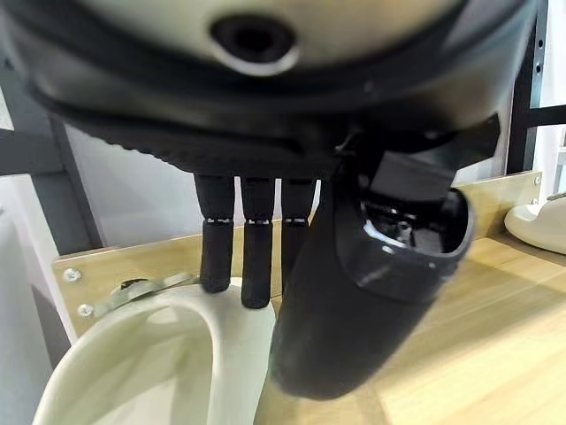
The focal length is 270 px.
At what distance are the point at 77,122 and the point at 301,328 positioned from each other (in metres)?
0.07

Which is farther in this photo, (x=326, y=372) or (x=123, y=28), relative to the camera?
(x=326, y=372)

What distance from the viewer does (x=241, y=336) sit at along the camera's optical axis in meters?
0.14

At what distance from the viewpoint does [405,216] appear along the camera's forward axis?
5.9 centimetres

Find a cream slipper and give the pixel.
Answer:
(150, 372)

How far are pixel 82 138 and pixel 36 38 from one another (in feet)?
0.92

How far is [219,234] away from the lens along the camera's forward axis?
13.5cm

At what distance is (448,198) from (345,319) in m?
0.04

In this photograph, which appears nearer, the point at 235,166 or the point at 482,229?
the point at 235,166

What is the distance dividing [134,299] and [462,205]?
0.554ft

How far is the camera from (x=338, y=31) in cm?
4.4

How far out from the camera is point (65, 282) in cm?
24.8

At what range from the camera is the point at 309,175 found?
0.243 ft

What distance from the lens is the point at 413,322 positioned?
6.4 cm

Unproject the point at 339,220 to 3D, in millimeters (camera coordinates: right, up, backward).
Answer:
(10, 0, -60)

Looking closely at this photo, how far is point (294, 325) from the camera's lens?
0.245 feet

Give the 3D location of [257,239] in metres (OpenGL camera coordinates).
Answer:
(-0.021, -0.009, -0.146)

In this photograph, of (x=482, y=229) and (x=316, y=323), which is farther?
(x=482, y=229)
